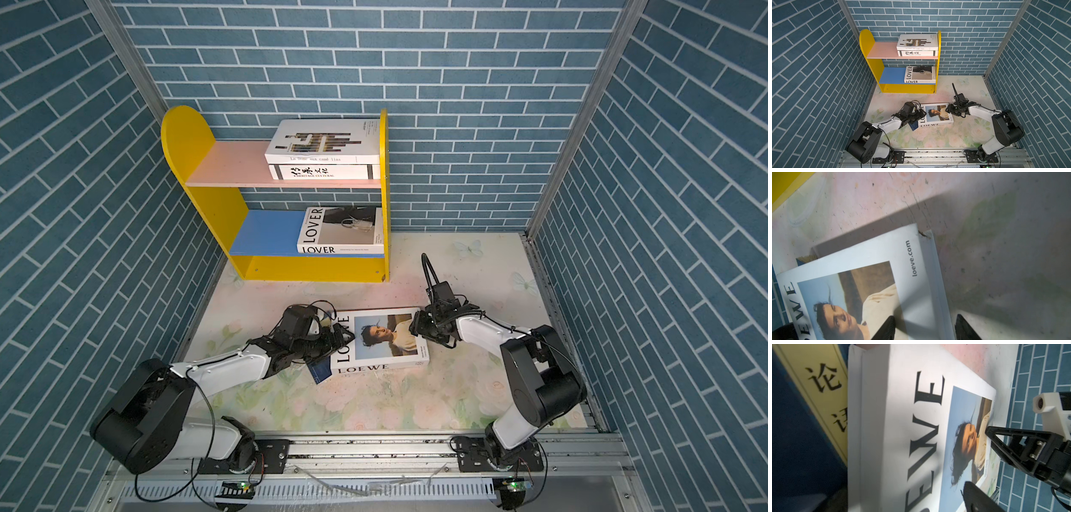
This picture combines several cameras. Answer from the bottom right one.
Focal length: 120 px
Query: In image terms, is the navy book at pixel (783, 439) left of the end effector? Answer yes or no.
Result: yes
